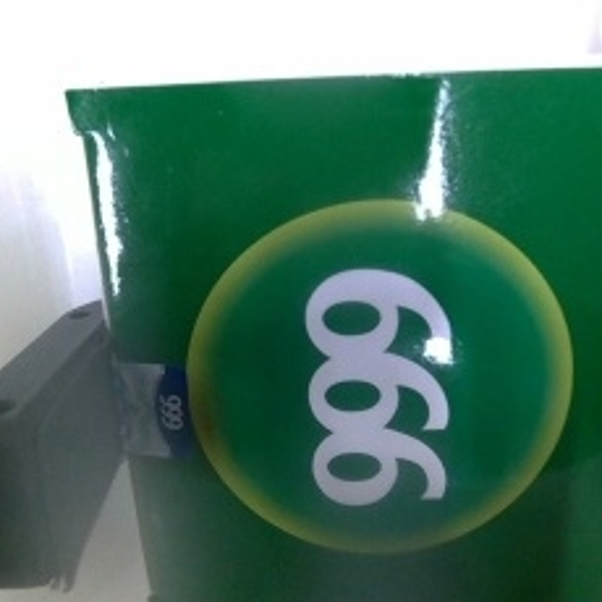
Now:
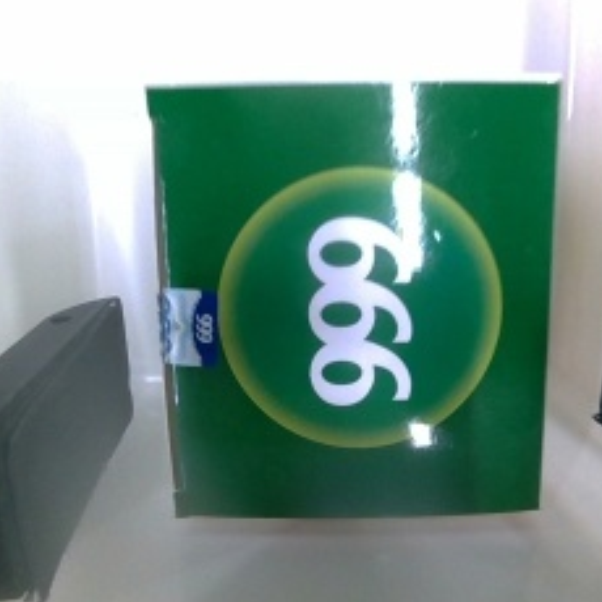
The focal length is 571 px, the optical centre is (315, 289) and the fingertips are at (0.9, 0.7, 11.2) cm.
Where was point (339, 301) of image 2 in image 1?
[350, 379]
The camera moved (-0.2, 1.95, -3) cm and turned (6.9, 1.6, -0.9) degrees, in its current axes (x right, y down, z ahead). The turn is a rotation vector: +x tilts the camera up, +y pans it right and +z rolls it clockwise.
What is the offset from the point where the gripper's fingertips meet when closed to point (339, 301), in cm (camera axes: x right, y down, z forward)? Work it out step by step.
In image 1: (350, 379)
Lens distortion: small
With the camera's turn undone = (350, 379) rotated by (-6.9, -1.6, 0.9) degrees = (333, 451)
Disparity in y = 451 - 301 = 150 px
Pixels from centre = 451 - 289 = 162 px
Depth = (focal length * move down - pixels from centre * move ahead) / disparity = (571 * 1.95 - 162 * (-3)) / 150 = (1113.45 - (-486)) / 150 = 1599.45 / 150 = 10.7 cm
Right of the camera = (x - centre x) * depth / focal length = (339 - 315) * 10.7 / 571 = 0.4 cm
Down from the camera = (y - centre y) * depth / focal length = (301 - 289) * 10.7 / 571 = 0.2 cm
From the fingertips = (right, down, depth) - fingertips = (0.4, 0.2, 10.7) - (0.9, 0.7, 11.2) = (-0.5, -0.5, -0.5) cm
Is that point where the fingertips would close? yes
